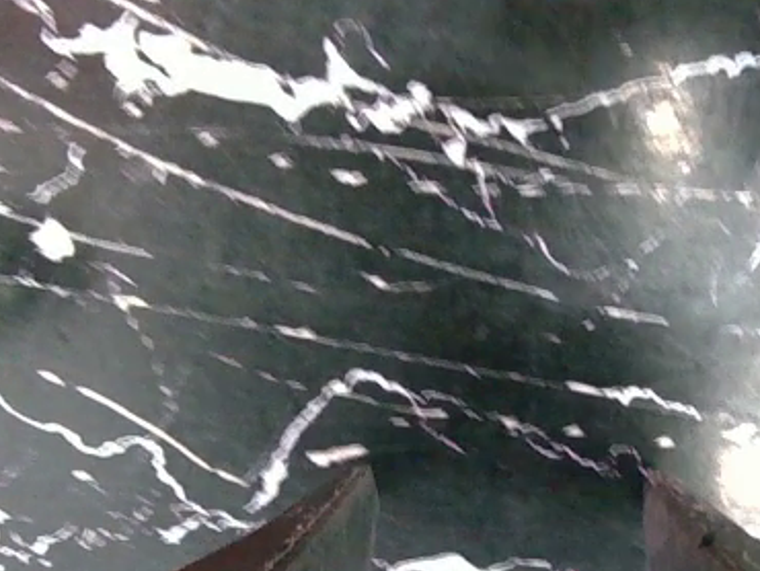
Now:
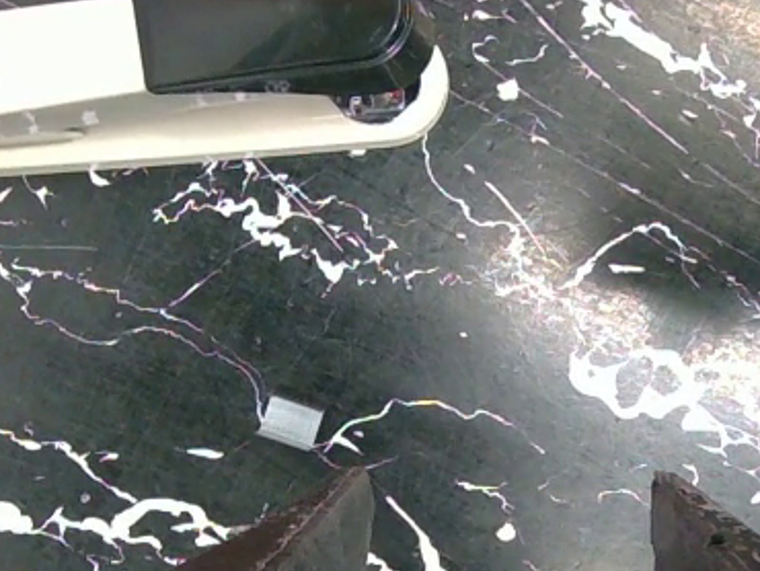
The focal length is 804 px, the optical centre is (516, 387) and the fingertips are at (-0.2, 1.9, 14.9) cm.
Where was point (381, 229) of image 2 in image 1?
out of view
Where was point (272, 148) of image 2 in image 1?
out of view
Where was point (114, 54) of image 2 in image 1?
out of view
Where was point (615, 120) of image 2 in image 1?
[231, 231]
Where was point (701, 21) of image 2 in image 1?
out of view
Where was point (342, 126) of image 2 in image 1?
out of view
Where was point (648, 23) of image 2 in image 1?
[221, 45]
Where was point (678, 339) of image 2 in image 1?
[456, 535]
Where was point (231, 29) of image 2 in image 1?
out of view
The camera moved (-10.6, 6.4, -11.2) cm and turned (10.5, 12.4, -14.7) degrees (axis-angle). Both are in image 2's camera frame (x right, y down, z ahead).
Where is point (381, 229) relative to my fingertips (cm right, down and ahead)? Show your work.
In image 1: out of view, so can't triangulate
Estimated depth ≈ 24.2 cm
Right of the camera = (x - centre x) · depth / focal length = (381 - 516) · 24.2 / 804 = -4.1 cm
Down from the camera = (y - centre y) · depth / focal length = (229 - 387) · 24.2 / 804 = -4.8 cm
Offset = (right, down, depth) - fingertips = (-4.1, -4.8, 24.2) - (-0.2, 1.9, 14.9) = (-3.9, -6.7, 9.3) cm
Between the fingers? no
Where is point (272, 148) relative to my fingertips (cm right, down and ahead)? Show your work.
In image 1: out of view, so can't triangulate
Estimated depth ≈ 23.1 cm
Right of the camera = (x - centre x) · depth / focal length = (272 - 516) · 23.1 / 804 = -7.0 cm
Down from the camera = (y - centre y) · depth / focal length = (148 - 387) · 23.1 / 804 = -6.9 cm
Offset = (right, down, depth) - fingertips = (-7.0, -6.9, 23.1) - (-0.2, 1.9, 14.9) = (-6.8, -8.8, 8.2) cm
Between the fingers? no
